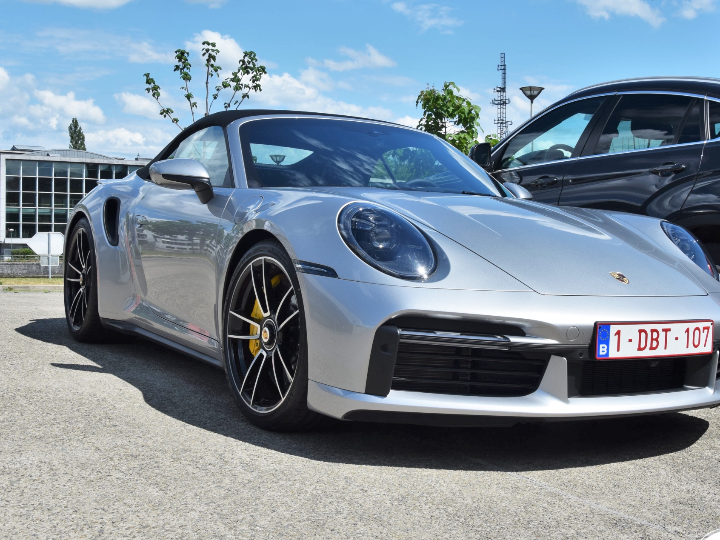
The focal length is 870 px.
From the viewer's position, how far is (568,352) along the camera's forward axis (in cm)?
274

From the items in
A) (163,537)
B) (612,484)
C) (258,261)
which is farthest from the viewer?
(258,261)

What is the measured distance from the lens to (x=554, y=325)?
2.72 m

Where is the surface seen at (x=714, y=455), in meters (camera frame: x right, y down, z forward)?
(1.25, 0.65, 3.01)

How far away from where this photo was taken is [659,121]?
476 centimetres

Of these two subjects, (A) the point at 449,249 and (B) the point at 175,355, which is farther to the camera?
(B) the point at 175,355

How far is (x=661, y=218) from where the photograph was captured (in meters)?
4.40

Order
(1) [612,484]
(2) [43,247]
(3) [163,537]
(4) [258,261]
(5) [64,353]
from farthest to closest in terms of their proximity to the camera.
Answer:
(2) [43,247] → (5) [64,353] → (4) [258,261] → (1) [612,484] → (3) [163,537]

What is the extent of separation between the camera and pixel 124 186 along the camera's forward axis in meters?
5.15

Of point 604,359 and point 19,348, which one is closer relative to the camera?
point 604,359

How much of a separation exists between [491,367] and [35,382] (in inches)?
92.6

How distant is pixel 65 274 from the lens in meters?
5.86

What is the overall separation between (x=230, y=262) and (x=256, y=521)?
1.49 m

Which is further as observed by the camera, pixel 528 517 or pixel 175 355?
pixel 175 355

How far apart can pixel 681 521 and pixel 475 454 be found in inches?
32.8

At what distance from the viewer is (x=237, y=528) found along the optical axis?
2.23m

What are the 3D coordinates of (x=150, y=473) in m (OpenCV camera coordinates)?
(-0.63, 0.61, 2.71)

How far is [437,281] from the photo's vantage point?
9.20 ft

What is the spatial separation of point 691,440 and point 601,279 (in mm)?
787

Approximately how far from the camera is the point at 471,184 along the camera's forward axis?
413cm

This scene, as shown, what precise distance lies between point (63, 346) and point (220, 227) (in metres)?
2.14

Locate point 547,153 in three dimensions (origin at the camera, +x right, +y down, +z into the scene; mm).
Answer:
(1192, -739, 5476)

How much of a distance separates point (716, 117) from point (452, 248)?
226cm
